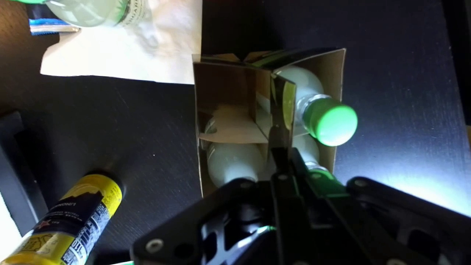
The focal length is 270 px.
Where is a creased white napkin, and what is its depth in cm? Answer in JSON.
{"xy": [121, 59], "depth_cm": 28.8}
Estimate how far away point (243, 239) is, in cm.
11.9
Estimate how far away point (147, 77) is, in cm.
29.9
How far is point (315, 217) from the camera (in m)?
0.112
